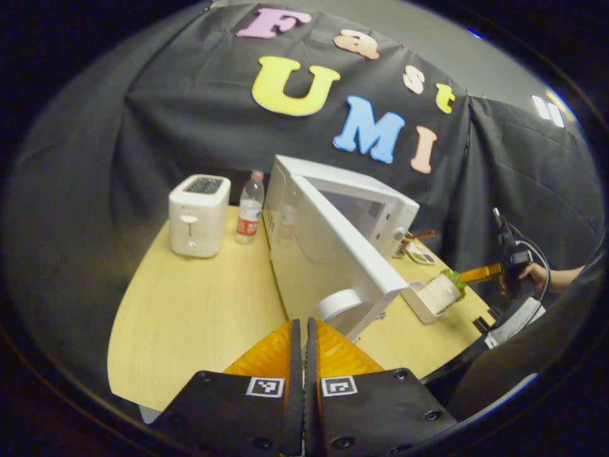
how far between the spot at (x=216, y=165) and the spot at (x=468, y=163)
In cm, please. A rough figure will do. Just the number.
150

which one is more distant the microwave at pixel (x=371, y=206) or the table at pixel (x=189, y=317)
microwave

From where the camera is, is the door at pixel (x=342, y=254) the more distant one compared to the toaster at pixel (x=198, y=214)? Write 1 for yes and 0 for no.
0

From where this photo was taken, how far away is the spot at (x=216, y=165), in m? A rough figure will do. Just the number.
0.67

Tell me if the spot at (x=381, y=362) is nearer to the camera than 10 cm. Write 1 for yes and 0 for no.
0

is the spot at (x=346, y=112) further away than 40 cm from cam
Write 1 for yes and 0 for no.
1

